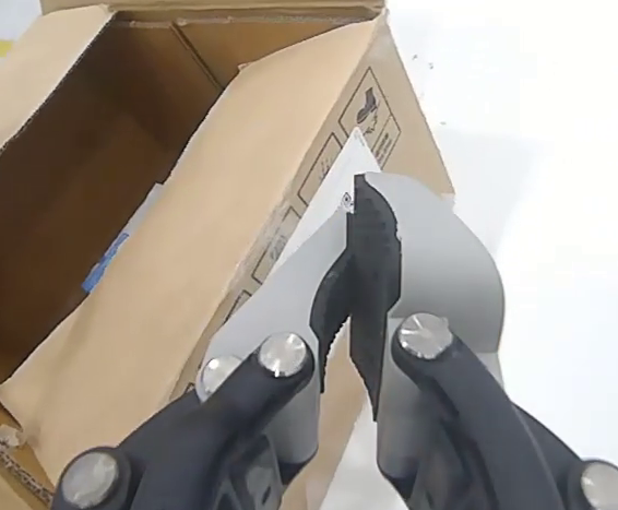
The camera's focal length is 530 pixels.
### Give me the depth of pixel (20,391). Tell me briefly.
Measured from the camera, pixel (20,391) is 0.265 meters away.

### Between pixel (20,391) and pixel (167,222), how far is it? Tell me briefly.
Going straight from pixel (167,222) to pixel (20,391) covers 0.107 meters.

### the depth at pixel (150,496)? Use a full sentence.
The distance between the camera and pixel (150,496) comes out to 0.069 meters.

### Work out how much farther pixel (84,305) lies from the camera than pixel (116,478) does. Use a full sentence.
The depth of pixel (84,305) minus the depth of pixel (116,478) comes out to 0.200 meters.

